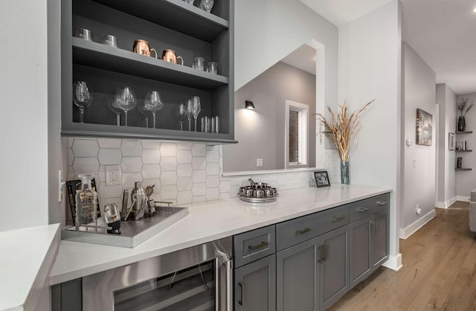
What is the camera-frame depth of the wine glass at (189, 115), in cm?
152.1
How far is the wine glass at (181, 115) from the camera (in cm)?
156.9
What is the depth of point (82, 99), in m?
1.173
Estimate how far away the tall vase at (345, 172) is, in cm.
283.8
